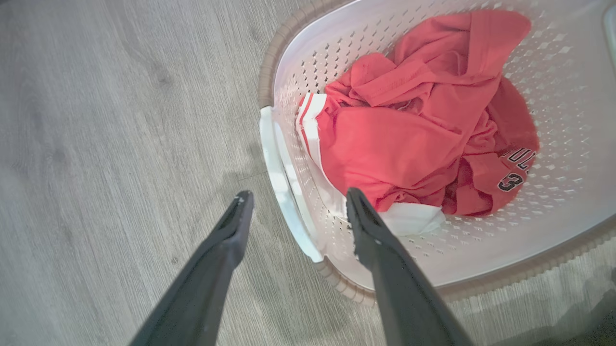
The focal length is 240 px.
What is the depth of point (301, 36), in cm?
18.4
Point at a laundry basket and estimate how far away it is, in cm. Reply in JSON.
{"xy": [484, 253], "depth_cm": 19.2}
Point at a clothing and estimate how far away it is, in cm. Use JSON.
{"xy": [422, 132], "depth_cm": 24.5}
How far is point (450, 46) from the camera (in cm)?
23.2
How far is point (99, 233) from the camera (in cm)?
33.6
